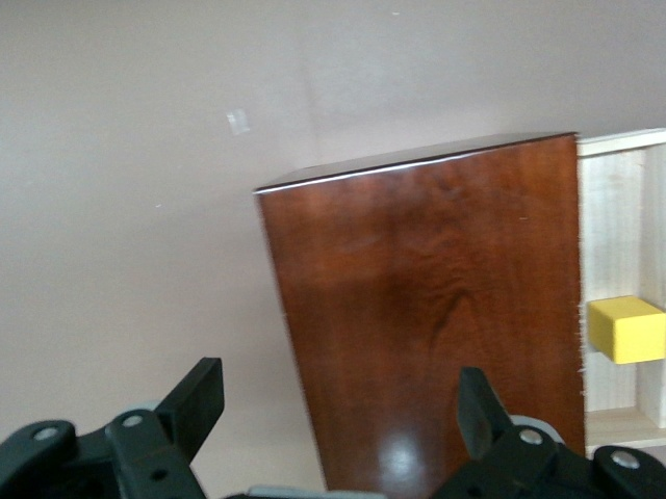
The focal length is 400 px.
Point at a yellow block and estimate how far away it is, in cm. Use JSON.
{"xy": [625, 326], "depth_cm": 38.4}
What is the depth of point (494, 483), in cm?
8.1
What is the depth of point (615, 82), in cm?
47.6
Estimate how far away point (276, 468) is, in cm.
66.3
